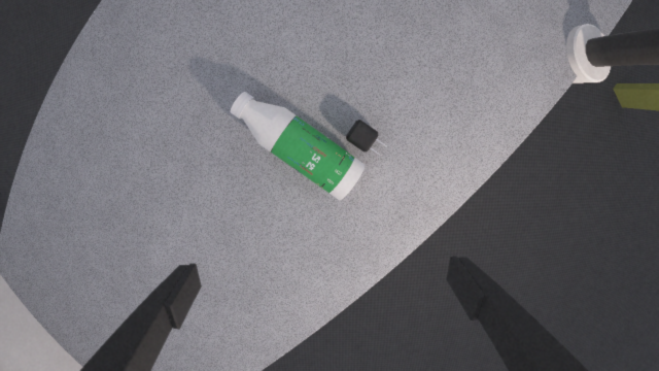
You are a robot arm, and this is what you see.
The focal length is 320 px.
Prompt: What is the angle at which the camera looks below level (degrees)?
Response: 76°

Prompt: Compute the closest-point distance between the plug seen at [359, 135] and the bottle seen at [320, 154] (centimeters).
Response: 1.1 cm

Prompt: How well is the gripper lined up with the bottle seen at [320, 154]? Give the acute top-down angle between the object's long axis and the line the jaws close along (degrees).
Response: 37°

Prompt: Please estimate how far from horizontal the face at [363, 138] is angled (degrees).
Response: 1°

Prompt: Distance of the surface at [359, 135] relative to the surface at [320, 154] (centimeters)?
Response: 5.3 cm

